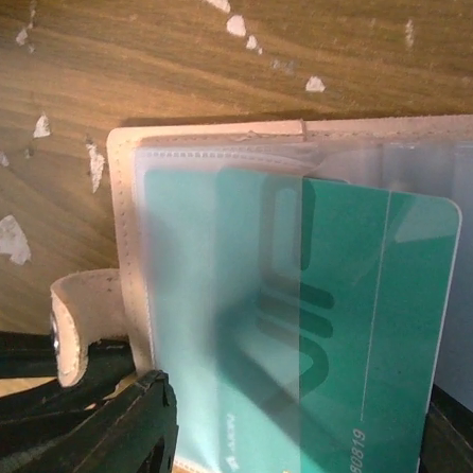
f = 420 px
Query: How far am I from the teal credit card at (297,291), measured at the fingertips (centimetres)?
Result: It's 2.7 centimetres.
